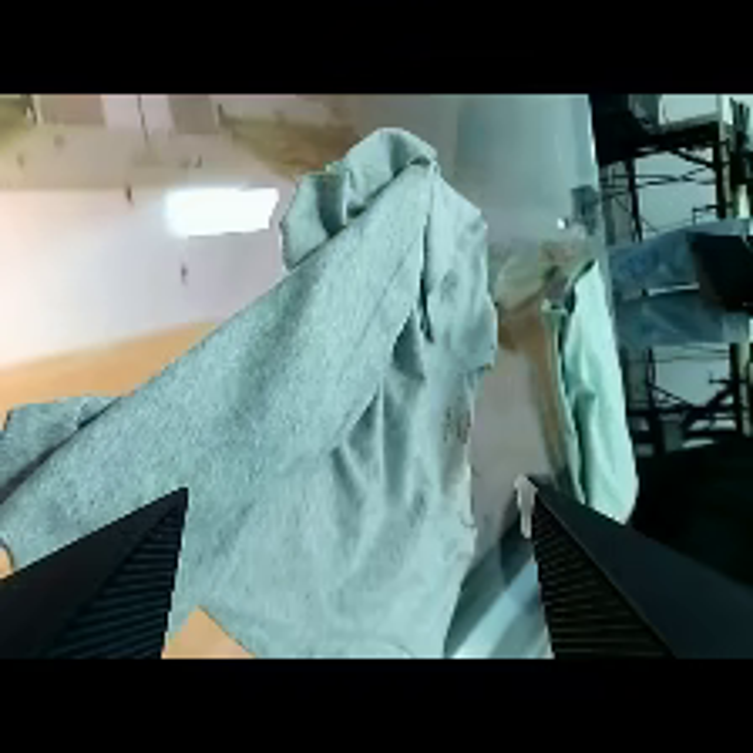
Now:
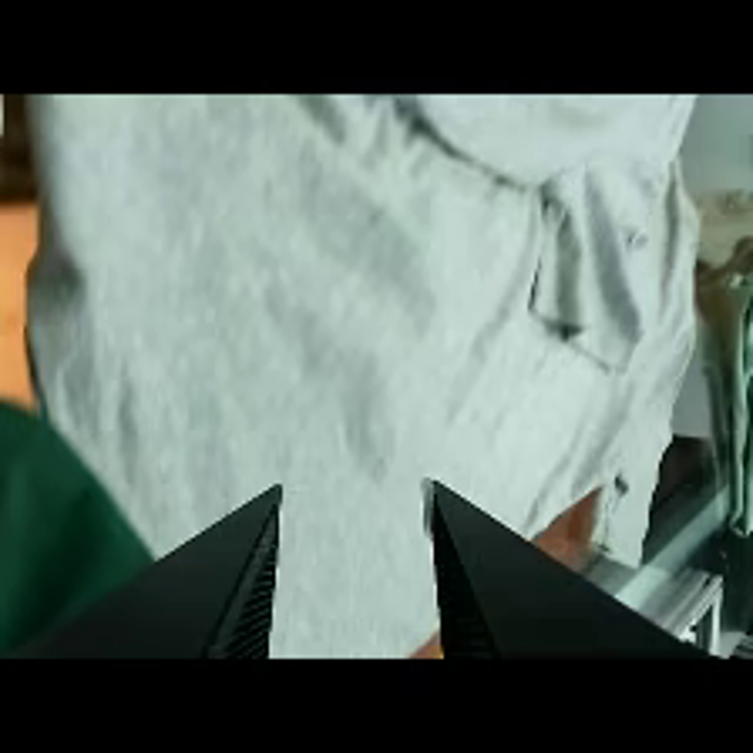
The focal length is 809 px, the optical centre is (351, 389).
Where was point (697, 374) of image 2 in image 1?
[521, 399]
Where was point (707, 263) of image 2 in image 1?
[513, 289]
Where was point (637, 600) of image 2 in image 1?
[493, 638]
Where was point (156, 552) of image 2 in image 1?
out of view
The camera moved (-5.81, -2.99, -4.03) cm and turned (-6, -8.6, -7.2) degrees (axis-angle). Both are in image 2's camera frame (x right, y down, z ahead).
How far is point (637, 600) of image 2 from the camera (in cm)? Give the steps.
Match in image 1: (493, 638)
Lens distortion: small
Corrected for the turn = (493, 638) rotated by (6, 8.6, 7.2) degrees = (589, 578)
Parallax in x = 589 − 637 = -48 px
Pixels from centre = 589 − 351 = 238 px
Depth = (focal length × move right − pixels from centre × move ahead) ÷ parallax = (809 × (-5.81) − 238 × (-4.03)) ÷ (-48) = (-4700.29 − (-959.14)) ÷ (-48) = -3741.15 ÷ (-48) = 77.9 cm
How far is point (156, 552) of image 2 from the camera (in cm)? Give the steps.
Match in image 1: out of view, so can't triangulate
Depth ≈ 32.4 cm
